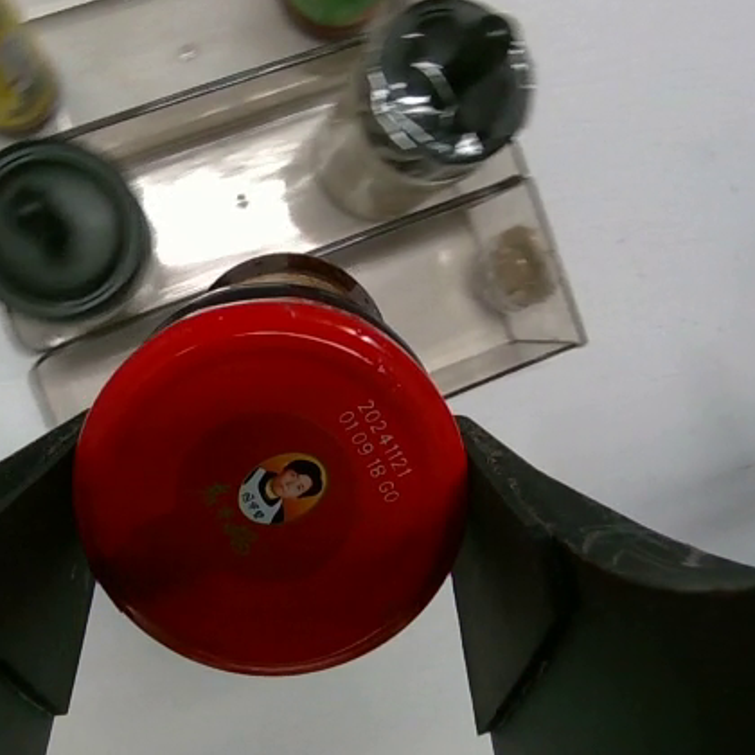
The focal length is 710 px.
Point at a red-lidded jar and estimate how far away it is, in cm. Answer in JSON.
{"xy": [270, 471], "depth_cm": 11.1}
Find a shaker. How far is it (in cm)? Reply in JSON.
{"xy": [434, 103], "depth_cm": 24.9}
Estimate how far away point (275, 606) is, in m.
0.117
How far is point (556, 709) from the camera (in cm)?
8.0
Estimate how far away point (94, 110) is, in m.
0.339
